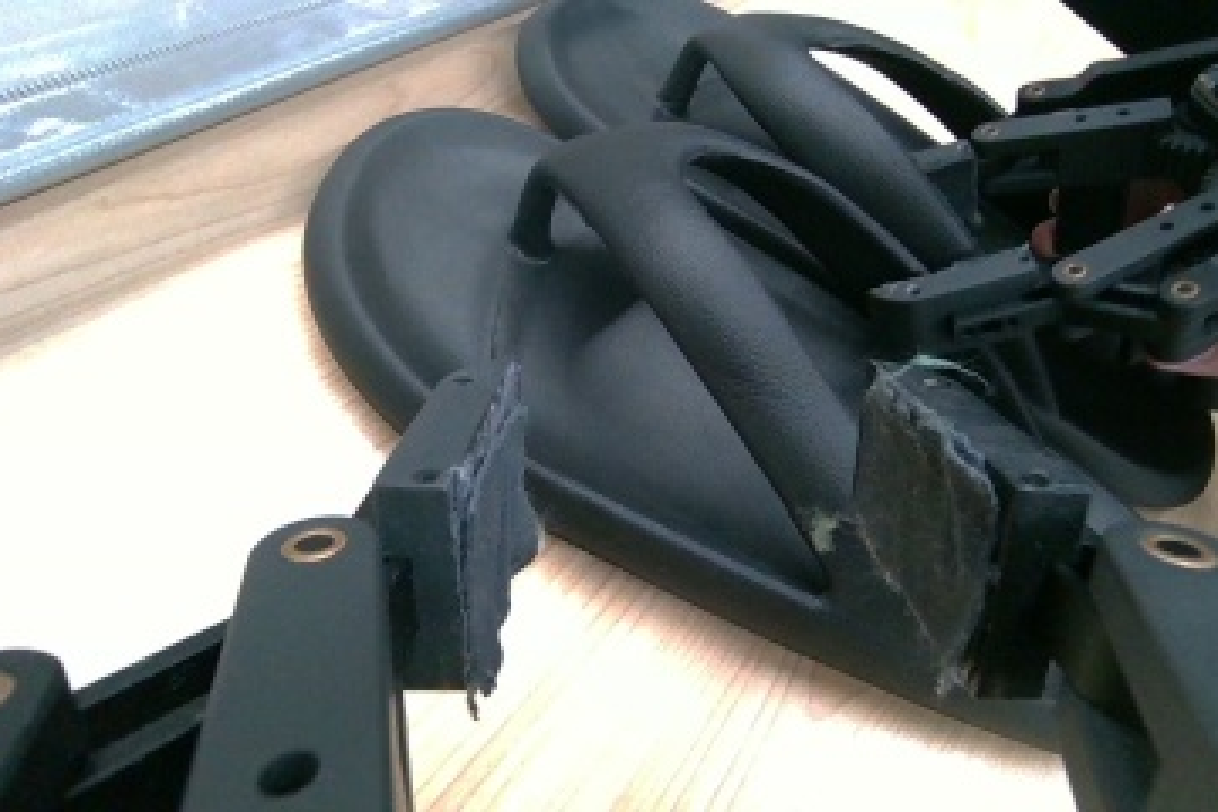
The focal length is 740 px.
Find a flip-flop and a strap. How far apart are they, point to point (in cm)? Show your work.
Flip-flop: pixel (505, 245), depth: about 20.8 cm
Strap: pixel (810, 113), depth: about 21.5 cm
Gap in the image plane: about 9.7 cm
Depth gap = 21.5 - 20.8 = 0.7 cm
Straight-line distance = sqrt(gap in the image plane^2 + depth gap^2) = sqrt(9.7^2 + 0.7^2) = 9.7 cm
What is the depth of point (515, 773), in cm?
16.1
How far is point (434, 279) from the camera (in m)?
0.194
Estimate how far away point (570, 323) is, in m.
0.204
